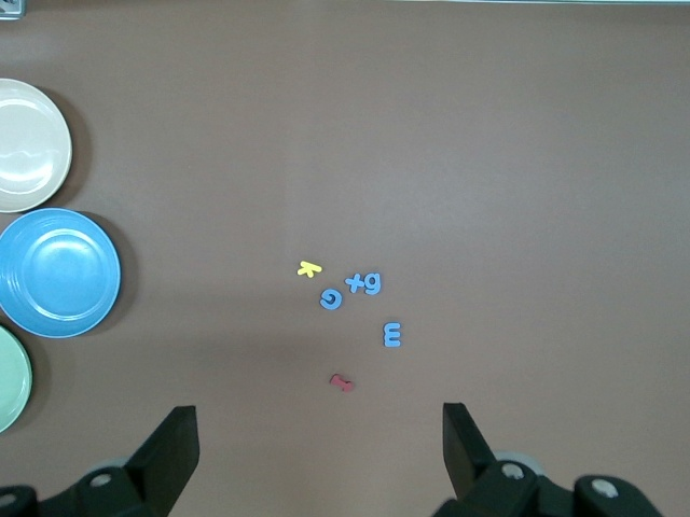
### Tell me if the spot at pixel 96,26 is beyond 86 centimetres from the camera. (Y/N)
N

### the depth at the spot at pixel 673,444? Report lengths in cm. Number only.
65.0

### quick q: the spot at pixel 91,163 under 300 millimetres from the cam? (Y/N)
N

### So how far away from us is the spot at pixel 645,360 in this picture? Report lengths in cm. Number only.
64.3

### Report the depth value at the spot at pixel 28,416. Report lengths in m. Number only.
0.669

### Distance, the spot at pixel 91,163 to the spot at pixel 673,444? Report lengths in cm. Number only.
101.1

